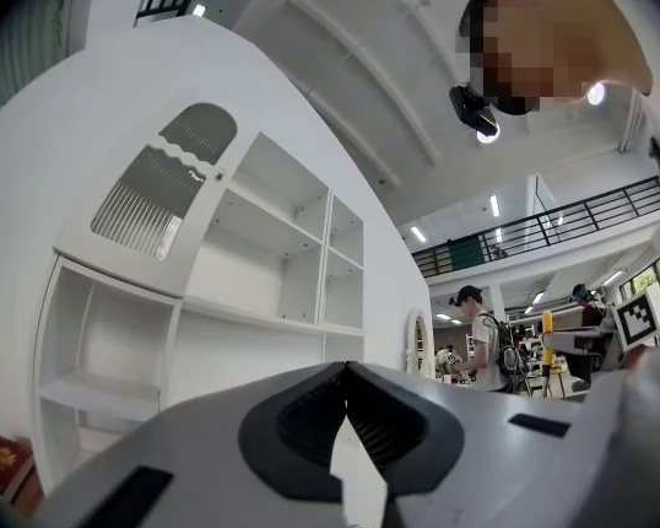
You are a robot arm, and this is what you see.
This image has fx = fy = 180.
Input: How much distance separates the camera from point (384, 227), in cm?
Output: The camera is 182.6 centimetres from point (384, 227).
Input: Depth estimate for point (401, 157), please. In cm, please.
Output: Around 464.4 centimetres.
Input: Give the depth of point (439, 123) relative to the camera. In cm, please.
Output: Somewhere near 361.7 centimetres.
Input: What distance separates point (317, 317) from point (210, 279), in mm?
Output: That's roughly 399 millimetres.
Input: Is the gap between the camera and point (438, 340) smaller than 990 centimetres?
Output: yes
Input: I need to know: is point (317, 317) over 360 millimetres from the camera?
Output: yes
